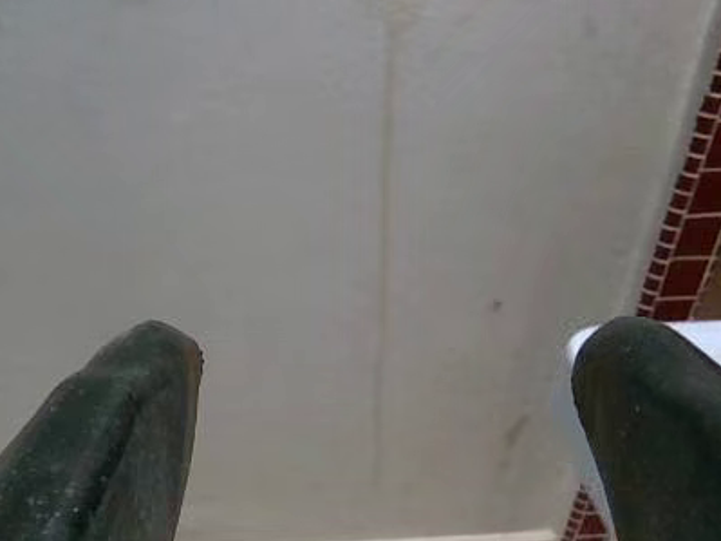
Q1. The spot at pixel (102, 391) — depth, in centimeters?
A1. 7 cm

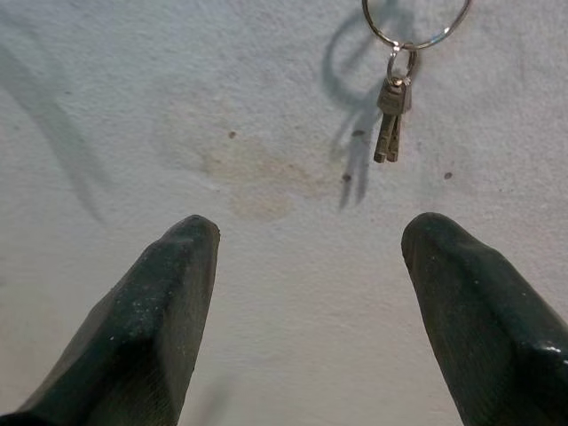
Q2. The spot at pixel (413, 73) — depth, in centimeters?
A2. 15 cm

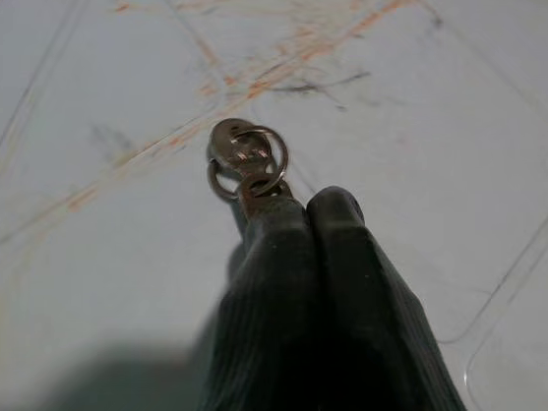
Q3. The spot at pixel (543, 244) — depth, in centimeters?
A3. 12 cm

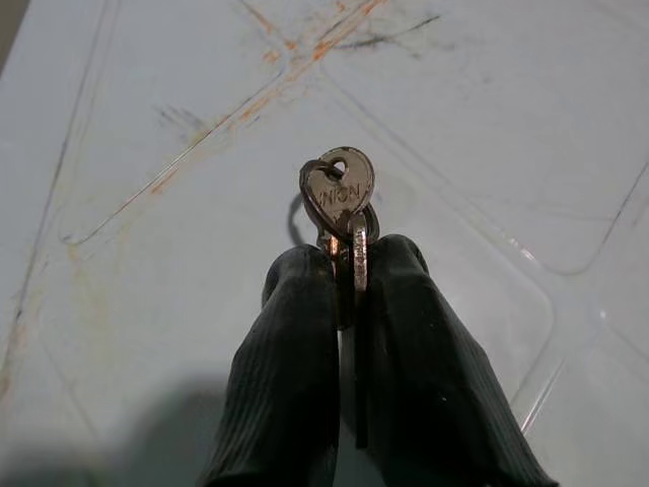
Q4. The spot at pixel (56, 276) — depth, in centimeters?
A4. 10 cm

